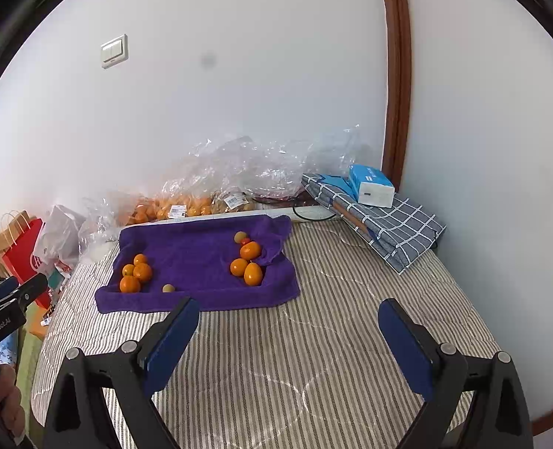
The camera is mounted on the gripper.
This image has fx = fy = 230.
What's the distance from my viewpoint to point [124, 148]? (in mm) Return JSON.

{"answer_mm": 541}

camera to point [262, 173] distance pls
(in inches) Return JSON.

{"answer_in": 23.5}

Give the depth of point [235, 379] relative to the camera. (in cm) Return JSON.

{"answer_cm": 25.0}

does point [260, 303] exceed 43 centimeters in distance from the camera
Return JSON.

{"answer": false}

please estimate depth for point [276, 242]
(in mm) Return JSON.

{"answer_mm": 405}

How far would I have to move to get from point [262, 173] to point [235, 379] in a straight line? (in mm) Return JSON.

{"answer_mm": 486}

